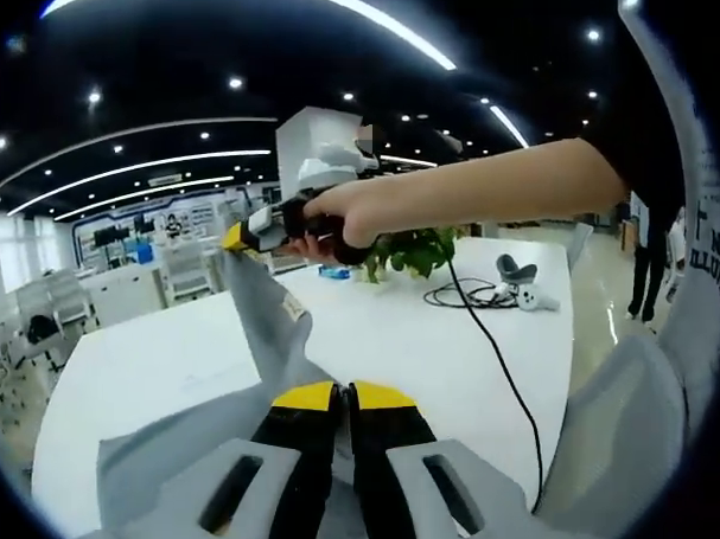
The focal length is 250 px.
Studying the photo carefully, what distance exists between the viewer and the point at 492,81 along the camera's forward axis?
8.522 feet

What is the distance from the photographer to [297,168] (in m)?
3.613

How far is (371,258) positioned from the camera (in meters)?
0.834

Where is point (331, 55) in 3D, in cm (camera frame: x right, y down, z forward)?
(-31.9, -255.3, 216.8)

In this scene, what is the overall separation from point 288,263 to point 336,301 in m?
2.190

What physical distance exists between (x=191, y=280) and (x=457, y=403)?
8.921ft

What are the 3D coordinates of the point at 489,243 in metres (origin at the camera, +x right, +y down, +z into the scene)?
(0.880, -0.176, 1.547)

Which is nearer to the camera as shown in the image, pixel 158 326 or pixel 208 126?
pixel 158 326

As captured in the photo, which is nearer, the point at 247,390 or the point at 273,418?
the point at 273,418

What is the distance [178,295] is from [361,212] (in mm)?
2707

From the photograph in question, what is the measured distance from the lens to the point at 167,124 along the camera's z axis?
2.473 meters

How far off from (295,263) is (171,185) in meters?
4.481

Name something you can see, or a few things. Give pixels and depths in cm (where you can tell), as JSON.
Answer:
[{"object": "grey towel", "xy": [271, 326], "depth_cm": 31.8}, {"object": "black cable", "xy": [488, 334]}, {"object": "person", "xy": [644, 275]}, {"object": "white table", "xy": [161, 371], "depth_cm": 41.9}, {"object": "green plant", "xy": [412, 250], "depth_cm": 77.8}]

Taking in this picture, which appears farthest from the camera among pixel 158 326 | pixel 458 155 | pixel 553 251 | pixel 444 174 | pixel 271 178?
pixel 271 178

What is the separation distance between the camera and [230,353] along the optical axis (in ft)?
1.710

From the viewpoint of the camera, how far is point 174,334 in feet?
1.987

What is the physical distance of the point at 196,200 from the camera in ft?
16.089

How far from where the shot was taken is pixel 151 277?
1.868m
